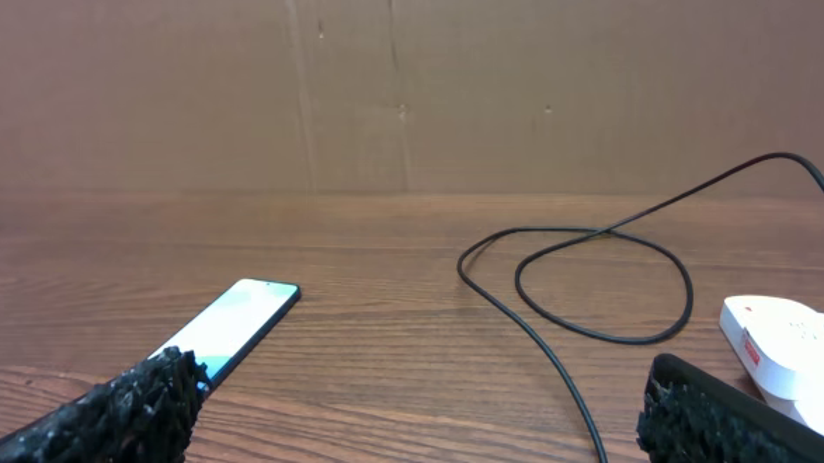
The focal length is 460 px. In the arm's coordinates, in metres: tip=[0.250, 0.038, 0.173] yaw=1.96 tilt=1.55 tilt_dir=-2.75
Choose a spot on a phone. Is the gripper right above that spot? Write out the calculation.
Phone: pixel (229, 327)
Spot straight below the gripper: below the picture
Offset right in the picture ≈ -0.188 m
Offset up in the picture ≈ 0.243 m
Picture right, in the arm's axes = (cos(yaw), sin(yaw)) = (cos(1.96), sin(1.96)) = (-0.379, 0.925)
Picture up, in the arm's axes = (-sin(yaw), cos(yaw)) = (-0.925, -0.379)
Move = offset right * picture right + offset up * picture up = -0.188 * (-0.379, 0.925) + 0.243 * (-0.925, -0.379) = (-0.154, -0.266) m
Target = tip + move = (0.250, 0.038) + (-0.154, -0.266) = (0.096, -0.228) m
Distance to move = sqrt((-0.154)^2 + (-0.266)^2) = 0.307 m
Lined up (within 0.02 m)? 0.307 >= 0.02, so no
